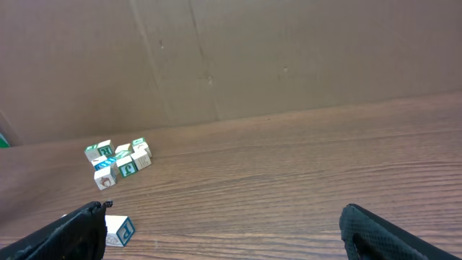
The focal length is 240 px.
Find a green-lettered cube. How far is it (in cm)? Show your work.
Location: (125, 163)
Edges: (122, 157), (130, 174)
Size in pixels = sqrt((130 - 122)**2 + (174 - 157)**2) = 19 px
Physical size ~ 3.8 cm
Depth = focal length * physical size / size in pixels = 240 * 3.8 / 19 = 48.0 cm
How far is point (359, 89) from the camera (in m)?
0.56
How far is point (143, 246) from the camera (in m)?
0.32
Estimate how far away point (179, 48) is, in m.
0.58
